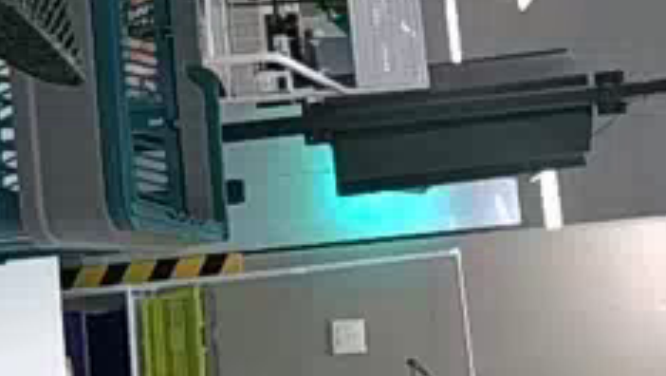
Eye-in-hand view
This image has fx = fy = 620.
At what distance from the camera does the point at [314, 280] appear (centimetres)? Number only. 235.2
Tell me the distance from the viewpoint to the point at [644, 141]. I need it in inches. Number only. 121.0
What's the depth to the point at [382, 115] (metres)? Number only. 1.636
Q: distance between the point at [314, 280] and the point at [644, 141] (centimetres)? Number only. 186.2
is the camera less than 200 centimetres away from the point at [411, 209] no
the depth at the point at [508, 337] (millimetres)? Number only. 2287
